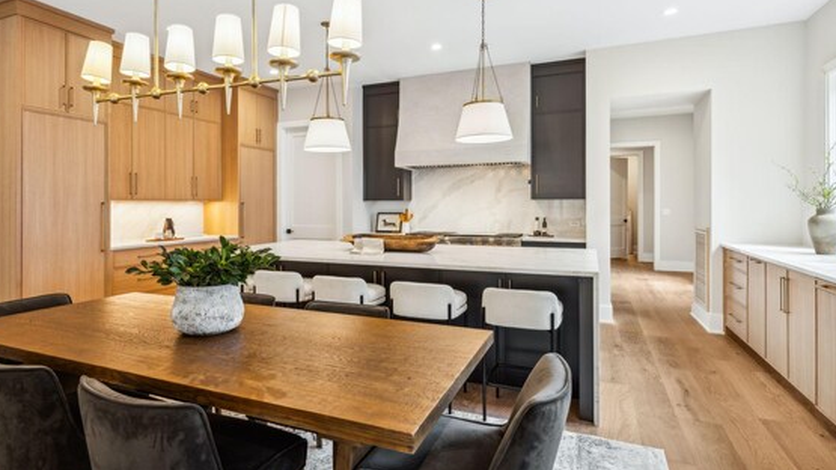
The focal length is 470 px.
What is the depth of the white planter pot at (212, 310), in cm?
174.2
